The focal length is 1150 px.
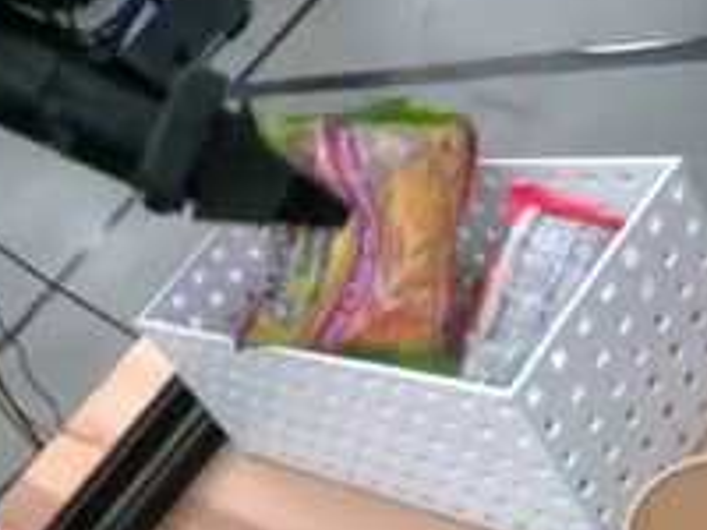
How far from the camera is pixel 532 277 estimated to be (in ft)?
1.916

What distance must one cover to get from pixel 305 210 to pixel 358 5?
3.194m

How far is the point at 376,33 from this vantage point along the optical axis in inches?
136.50

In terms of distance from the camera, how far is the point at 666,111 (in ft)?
8.119

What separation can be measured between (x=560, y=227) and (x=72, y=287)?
107.36 inches

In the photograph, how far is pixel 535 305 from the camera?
580 millimetres

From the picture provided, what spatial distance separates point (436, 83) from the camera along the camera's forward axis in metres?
3.063

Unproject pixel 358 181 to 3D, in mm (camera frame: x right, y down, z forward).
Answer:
(0, -40, 600)

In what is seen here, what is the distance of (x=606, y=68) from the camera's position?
2713 millimetres

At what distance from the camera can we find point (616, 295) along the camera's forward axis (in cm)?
51.7

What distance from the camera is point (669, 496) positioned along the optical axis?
0.412 meters

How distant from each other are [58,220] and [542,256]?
10.438ft

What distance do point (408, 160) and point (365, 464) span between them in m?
0.165

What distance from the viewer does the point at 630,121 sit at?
250.8cm

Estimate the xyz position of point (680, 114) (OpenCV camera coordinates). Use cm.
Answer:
(62.8, -28.3, 244.4)

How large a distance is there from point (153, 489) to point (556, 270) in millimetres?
313

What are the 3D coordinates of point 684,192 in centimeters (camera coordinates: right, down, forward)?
(14.3, -2.9, 54.4)

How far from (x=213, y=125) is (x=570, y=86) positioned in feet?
7.529
